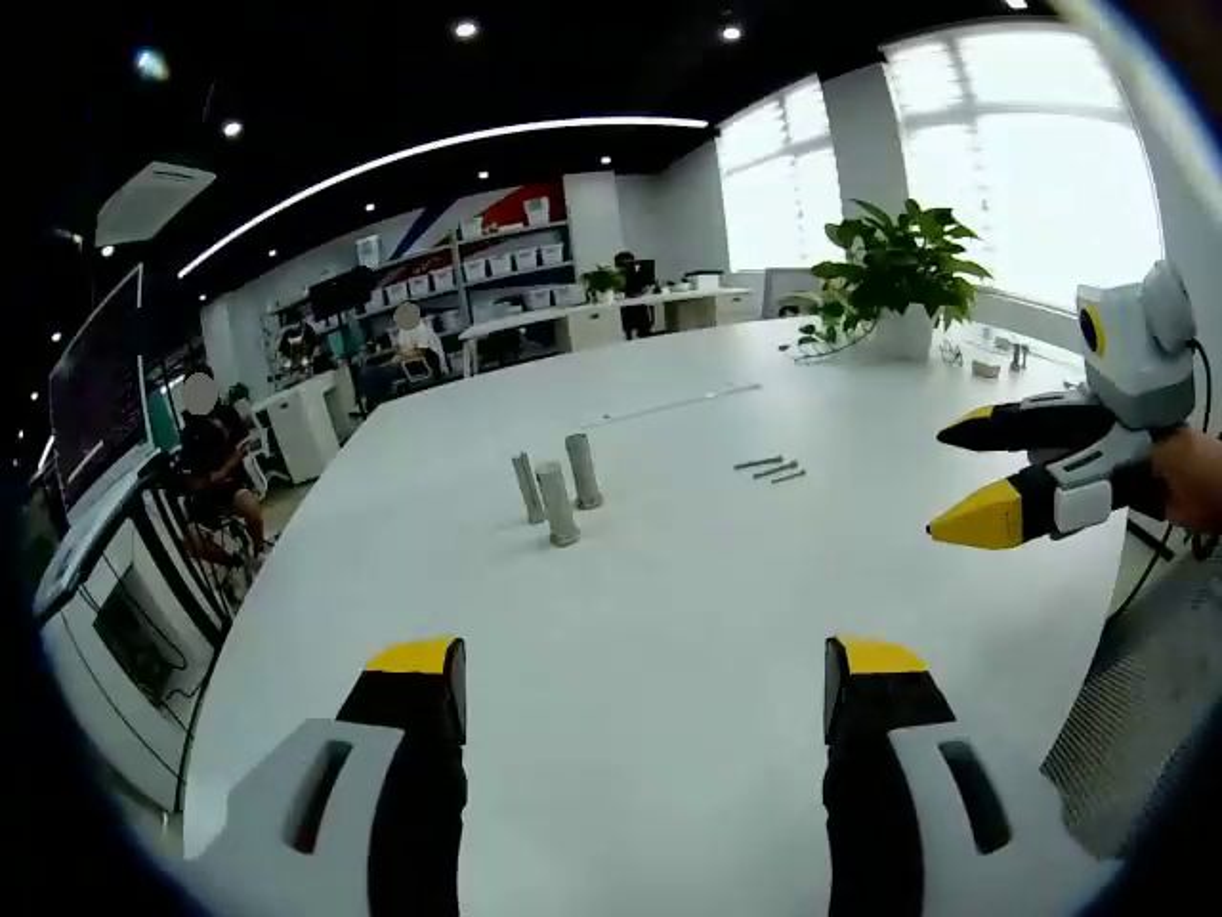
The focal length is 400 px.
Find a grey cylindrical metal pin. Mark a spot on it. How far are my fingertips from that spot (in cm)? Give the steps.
Where the fingertips would meet: pixel (647, 653), depth: about 11.6 cm
Grey cylindrical metal pin: pixel (575, 444), depth: about 33.3 cm
Ahead = object depth - fingertip depth = 33.3 - 11.6 = 21.7 cm
Right of the fingertips: about -5.4 cm
Down from the fingertips: about -7.5 cm
Distance = sqrt(ahead^2 + right^2 + down^2) = sqrt(21.7^2 + (-5.4)^2 + (-7.5)^2) = 23.6 cm
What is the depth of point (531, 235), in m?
4.61
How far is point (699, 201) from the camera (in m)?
4.13
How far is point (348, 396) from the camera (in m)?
3.15
